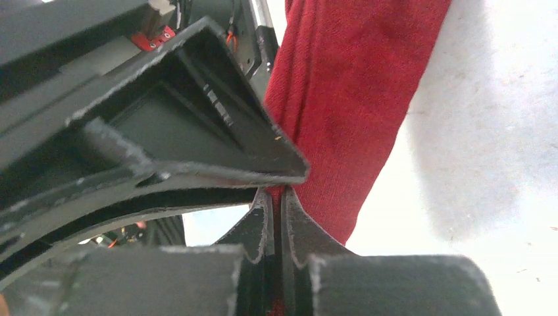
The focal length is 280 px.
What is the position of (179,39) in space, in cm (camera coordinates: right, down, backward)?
(-3.5, -4.1, -9.8)

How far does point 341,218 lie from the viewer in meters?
0.154

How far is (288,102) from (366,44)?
51 millimetres

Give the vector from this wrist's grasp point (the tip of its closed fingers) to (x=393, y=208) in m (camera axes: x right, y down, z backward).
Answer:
(0.079, 0.017, -0.044)

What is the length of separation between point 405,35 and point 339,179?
0.084m

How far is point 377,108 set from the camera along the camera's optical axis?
152 mm

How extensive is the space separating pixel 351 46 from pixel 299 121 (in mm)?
47

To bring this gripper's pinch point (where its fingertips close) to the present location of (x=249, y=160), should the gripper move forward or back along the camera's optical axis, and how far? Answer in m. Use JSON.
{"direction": "back", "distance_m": 0.033}

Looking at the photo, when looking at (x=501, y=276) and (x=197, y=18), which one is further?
(x=197, y=18)

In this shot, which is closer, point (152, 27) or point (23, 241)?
point (23, 241)

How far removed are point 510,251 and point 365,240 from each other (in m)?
0.095

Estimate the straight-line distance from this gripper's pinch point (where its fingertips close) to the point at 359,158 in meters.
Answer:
0.047

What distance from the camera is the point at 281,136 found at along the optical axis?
13.7cm

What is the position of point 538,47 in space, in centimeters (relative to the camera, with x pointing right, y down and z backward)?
(11.3, -4.8, -12.3)

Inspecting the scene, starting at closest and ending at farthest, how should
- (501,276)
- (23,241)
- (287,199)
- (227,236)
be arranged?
1. (23,241)
2. (227,236)
3. (287,199)
4. (501,276)

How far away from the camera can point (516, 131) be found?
132 mm

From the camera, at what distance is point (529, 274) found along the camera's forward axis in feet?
0.433

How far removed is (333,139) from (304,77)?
3.5 cm

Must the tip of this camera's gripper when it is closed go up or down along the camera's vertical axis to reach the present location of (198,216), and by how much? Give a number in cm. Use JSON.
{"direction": "down", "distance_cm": 11.4}

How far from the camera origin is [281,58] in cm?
14.6

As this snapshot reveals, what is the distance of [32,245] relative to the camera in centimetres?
8.2

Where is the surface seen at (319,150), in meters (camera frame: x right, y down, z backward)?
(0.019, -0.004, -0.146)

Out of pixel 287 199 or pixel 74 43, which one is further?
pixel 287 199

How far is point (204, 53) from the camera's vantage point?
0.115 metres

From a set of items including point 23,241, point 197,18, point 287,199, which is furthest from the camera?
point 197,18

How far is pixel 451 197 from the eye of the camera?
6.29 inches

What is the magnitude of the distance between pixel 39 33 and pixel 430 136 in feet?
0.586
